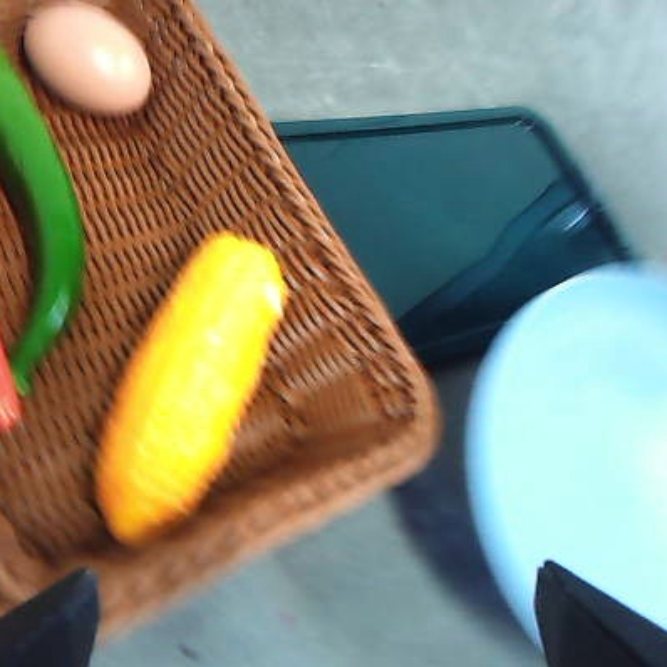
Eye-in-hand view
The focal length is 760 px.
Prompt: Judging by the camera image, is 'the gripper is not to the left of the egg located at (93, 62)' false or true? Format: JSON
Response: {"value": "true"}

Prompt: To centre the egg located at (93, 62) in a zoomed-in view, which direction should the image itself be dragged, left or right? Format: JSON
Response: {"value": "right"}

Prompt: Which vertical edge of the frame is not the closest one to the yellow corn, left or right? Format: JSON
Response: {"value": "right"}

